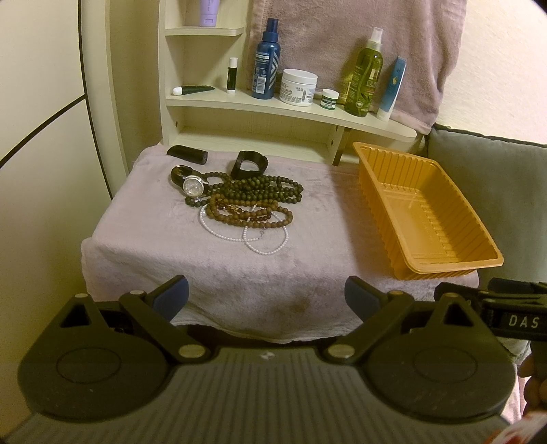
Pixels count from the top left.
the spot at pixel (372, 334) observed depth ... 66 millimetres.
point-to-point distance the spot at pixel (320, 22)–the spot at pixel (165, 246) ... 432 millimetres.
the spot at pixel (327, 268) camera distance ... 298 millimetres.
